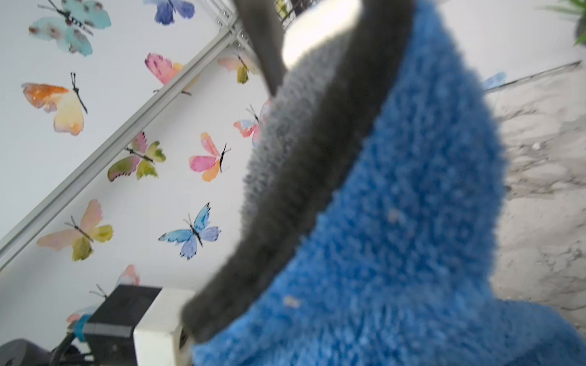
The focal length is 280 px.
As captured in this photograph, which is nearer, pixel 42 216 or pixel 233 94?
pixel 42 216

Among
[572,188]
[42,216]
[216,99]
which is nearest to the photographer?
[572,188]

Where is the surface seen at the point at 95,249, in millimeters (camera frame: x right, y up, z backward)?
(-424, -139, -645)

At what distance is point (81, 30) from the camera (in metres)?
0.666

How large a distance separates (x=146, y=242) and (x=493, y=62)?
812 millimetres

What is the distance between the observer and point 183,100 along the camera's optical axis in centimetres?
75.0

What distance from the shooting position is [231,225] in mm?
789

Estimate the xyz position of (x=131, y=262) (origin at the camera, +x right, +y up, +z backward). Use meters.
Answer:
(-0.367, -0.174, -0.673)

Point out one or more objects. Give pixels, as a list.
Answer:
- rag [397,211]

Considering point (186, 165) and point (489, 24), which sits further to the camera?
point (186, 165)

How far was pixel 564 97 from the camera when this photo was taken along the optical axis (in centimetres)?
35.0

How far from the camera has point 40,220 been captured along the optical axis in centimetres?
56.5

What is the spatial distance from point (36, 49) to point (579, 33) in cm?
88.2

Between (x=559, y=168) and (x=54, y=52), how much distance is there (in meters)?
0.903

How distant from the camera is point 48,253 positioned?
0.607 meters

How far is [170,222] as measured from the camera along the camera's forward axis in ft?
2.357

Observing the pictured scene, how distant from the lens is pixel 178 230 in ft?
2.380

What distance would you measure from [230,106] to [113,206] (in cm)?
36.6
